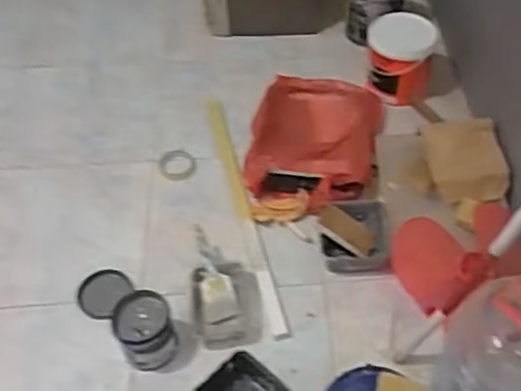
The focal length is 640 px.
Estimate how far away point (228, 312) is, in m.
1.342
